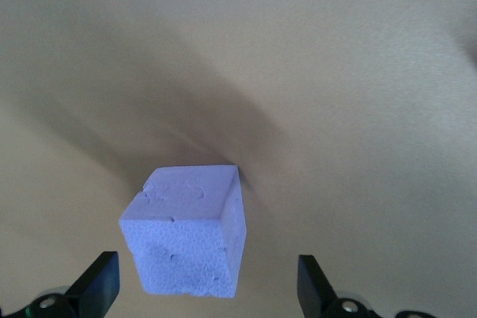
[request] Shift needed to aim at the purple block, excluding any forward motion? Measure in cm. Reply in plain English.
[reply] 1.1 centimeters to the left and 2.6 centimeters up, then it's aligned.
